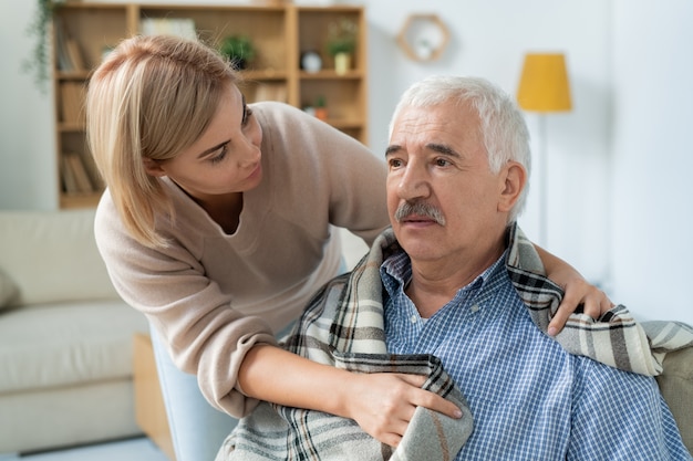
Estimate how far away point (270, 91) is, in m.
5.211
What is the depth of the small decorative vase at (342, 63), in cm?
529.3
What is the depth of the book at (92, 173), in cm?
508.6
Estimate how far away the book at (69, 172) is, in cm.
495.3
